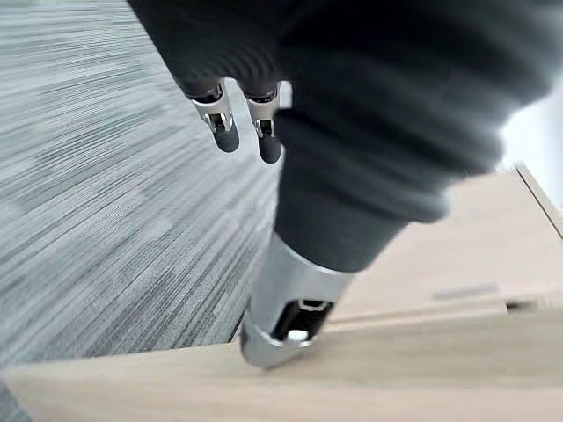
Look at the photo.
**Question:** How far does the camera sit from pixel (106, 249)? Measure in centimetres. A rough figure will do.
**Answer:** Approximately 68 cm

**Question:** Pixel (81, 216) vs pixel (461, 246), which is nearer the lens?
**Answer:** Pixel (461, 246)

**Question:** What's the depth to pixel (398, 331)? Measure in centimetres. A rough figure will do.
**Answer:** Approximately 8 cm

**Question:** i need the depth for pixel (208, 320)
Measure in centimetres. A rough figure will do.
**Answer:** Approximately 83 cm

